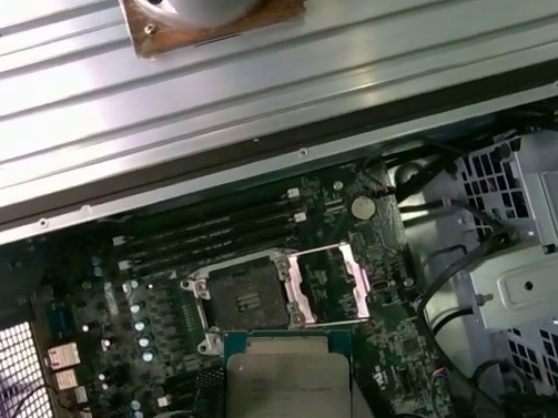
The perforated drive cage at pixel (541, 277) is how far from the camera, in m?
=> The depth is 0.297 metres.
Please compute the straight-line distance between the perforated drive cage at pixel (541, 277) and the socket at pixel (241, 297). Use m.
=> Estimated: 0.220 metres.
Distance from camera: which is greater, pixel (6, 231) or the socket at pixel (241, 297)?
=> It's the socket at pixel (241, 297).
